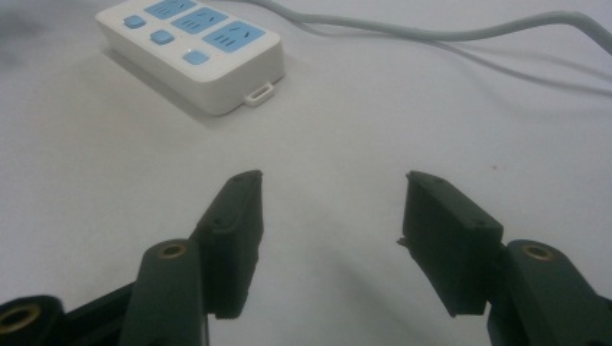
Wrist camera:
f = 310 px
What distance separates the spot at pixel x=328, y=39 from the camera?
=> About 26.5 cm.
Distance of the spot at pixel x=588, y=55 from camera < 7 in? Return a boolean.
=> False
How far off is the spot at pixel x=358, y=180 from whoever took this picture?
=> About 17.1 cm.
